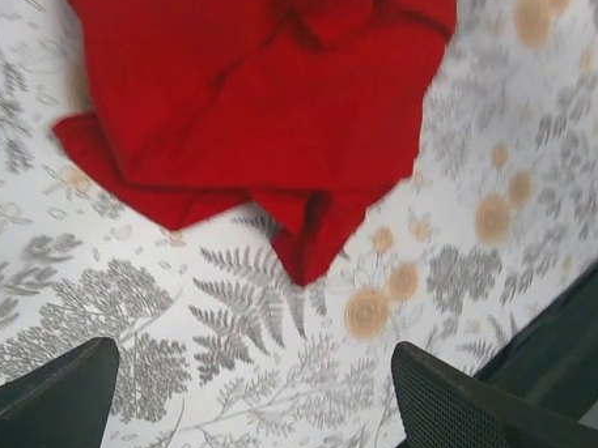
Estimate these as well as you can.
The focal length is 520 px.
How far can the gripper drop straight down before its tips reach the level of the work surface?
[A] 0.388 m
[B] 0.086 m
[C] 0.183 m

C

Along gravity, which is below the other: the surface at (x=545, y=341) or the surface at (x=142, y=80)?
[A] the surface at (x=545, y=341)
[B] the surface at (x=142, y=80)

A

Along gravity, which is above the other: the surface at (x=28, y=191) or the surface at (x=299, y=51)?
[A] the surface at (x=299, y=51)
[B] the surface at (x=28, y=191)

A

